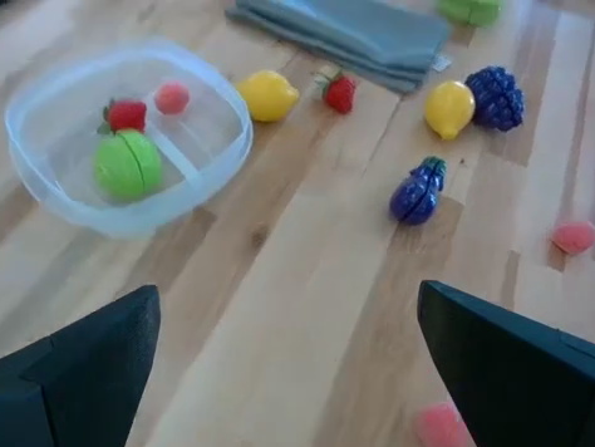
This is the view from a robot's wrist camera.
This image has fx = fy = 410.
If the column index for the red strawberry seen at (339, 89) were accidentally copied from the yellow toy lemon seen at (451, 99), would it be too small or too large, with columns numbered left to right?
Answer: Too large.
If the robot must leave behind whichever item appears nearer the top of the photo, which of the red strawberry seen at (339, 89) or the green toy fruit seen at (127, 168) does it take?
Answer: The green toy fruit.
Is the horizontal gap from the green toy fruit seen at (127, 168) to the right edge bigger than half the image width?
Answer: Yes.
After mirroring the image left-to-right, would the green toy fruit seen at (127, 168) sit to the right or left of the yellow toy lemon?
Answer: Right.
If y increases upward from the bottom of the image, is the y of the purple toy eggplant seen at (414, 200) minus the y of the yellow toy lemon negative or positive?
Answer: Negative.
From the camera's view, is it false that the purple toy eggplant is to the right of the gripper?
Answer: No.
